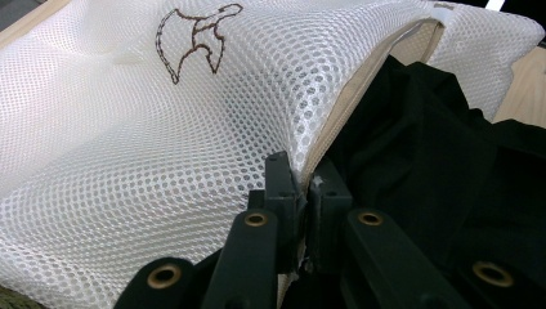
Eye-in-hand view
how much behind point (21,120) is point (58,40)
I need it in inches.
About 1.6 in.
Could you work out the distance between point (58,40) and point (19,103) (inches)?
About 3.3 in.
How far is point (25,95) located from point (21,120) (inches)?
About 1.2 in.
